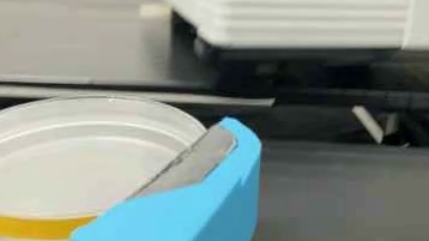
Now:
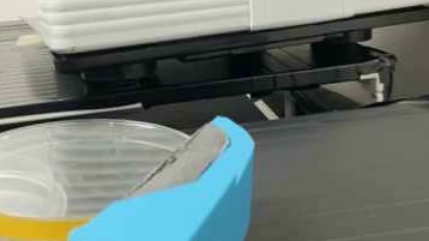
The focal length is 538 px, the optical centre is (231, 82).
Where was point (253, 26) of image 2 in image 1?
[405, 45]
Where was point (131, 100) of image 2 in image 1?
[262, 96]
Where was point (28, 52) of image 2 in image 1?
[149, 25]
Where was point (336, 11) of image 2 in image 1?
out of view
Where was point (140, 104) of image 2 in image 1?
[271, 102]
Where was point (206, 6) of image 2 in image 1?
[364, 19]
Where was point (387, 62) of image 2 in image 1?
out of view
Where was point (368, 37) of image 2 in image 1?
out of view
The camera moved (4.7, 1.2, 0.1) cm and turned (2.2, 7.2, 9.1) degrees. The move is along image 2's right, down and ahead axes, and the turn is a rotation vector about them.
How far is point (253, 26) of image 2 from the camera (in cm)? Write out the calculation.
Same point in image 1: (405, 45)
Lens distortion: small
Without the rotation = (405, 45) rotated by (-2.2, -7.2, -9.1) degrees = (327, 46)
Disparity in x = 327 - 253 = 74 px
Pixels from centre = 327 - 231 = 96 px
Depth = (focal length × move right - pixels from centre × move ahead) / disparity = (538 × 4.7 - 96 × 0.1) / 74 = (2528.6 - 9.6) / 74 = 2519 / 74 = 34.0 cm
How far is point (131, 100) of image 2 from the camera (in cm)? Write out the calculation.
Same point in image 1: (262, 96)
Lens distortion: small
Without the rotation = (262, 96) rotated by (-2.2, -7.2, -9.1) degrees = (198, 117)
Disparity in x = 198 - 131 = 67 px
Pixels from centre = 198 - 231 = -33 px
Depth = (focal length × move right - pixels from centre × move ahead) / disparity = (538 × 4.7 - (-33) × 0.1) / 67 = (2528.6 - (-3.3)) / 67 = 2531.9 / 67 = 37.8 cm
